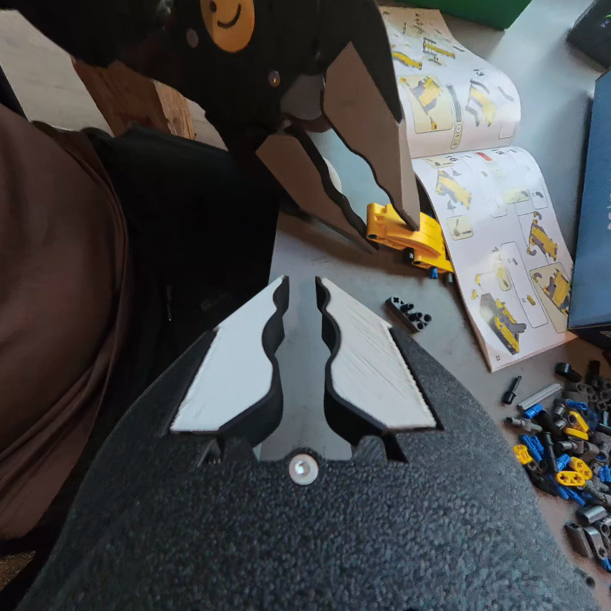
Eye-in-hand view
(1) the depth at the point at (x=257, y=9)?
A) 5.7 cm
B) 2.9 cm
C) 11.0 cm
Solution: C
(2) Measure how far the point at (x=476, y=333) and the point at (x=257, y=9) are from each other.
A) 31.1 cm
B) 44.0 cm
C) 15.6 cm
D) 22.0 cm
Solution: D
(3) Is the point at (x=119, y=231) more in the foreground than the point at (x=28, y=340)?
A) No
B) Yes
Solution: A
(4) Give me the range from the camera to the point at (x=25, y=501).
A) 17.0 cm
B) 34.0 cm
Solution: A
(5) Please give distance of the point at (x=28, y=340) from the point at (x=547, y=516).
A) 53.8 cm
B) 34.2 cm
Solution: B
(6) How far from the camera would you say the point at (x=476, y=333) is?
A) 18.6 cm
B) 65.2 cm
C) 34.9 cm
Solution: A
